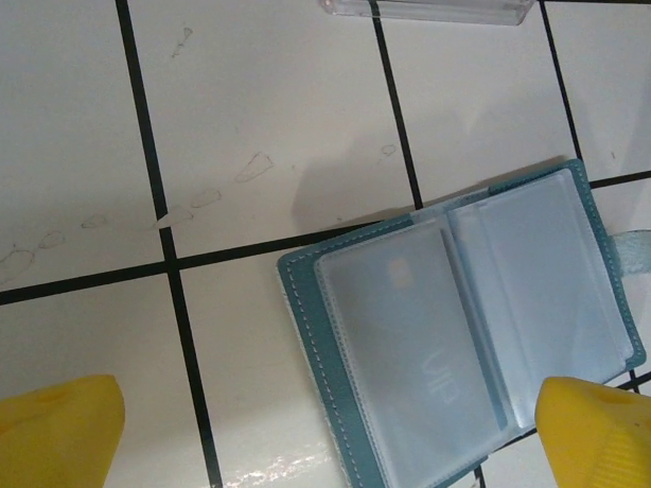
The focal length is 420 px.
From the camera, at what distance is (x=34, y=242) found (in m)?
0.13

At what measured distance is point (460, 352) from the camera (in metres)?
0.16

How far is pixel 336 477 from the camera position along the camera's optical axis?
0.491 feet

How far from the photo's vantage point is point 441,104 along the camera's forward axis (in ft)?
0.61

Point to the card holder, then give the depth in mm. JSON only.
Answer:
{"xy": [462, 327], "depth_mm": 165}

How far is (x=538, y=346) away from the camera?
0.18 meters

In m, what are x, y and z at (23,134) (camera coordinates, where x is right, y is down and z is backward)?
(-0.094, -0.034, -0.129)

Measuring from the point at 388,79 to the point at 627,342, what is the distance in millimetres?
164

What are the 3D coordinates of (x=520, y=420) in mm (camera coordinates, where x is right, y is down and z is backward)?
(79, 72, -170)

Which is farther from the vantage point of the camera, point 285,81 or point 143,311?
point 285,81

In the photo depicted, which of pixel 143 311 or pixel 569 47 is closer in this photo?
pixel 143 311

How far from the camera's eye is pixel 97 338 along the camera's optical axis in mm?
130

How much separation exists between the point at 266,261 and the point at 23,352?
0.257ft

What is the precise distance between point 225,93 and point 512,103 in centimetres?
13.5

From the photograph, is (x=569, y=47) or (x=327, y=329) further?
(x=569, y=47)

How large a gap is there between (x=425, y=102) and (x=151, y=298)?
0.14m

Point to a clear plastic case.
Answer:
(430, 3)

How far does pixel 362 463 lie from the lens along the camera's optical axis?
14.7 centimetres

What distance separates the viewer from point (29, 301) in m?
0.12

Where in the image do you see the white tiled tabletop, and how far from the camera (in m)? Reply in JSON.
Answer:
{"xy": [273, 93], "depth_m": 0.159}
